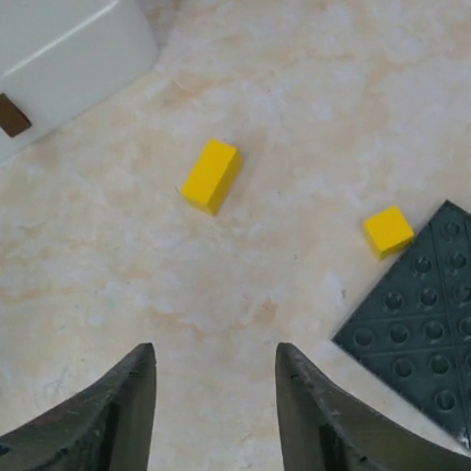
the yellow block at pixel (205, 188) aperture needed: 3 centimeters
